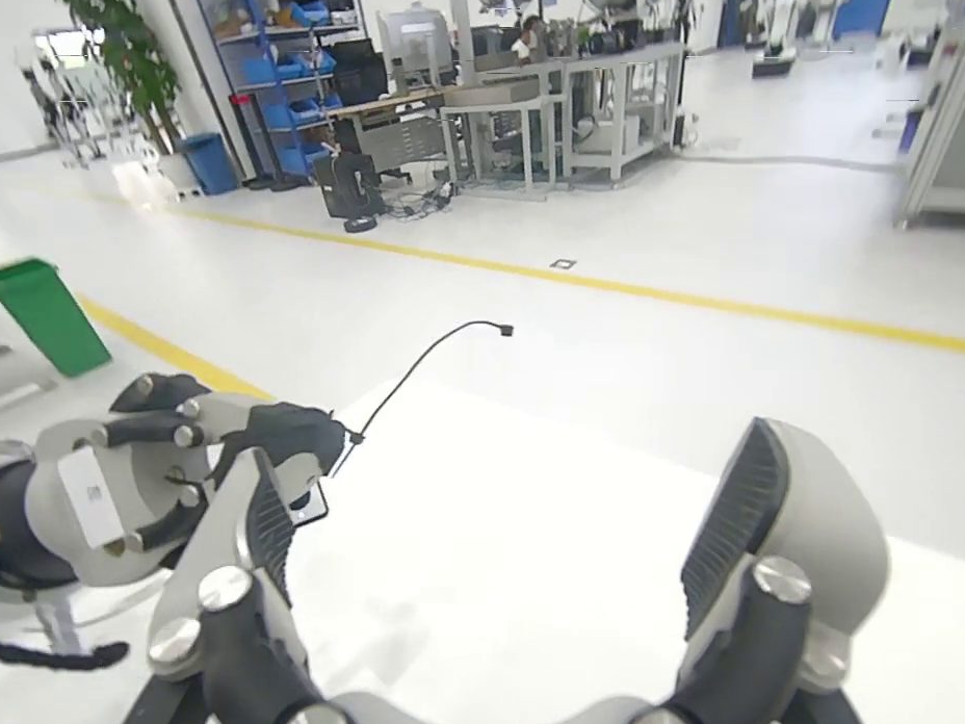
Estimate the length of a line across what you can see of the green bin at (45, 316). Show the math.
True size ≈ 24.0 cm
Edges: (25, 333), (70, 293)
Apparent size = √((70 − 25)² + (333 − 293)²) = 60 px
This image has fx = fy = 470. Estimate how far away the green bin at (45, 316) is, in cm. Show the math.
Distance = focal length × true size / apparent size = 470 × 24.0 / 60 = 188.0 cm
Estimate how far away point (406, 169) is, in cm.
433.7
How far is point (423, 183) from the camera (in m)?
4.054
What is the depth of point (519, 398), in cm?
169.4
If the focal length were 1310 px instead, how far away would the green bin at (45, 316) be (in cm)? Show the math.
Distance = focal length × true size / apparent size = 1310 × 24.0 / 60 = 524.0 cm
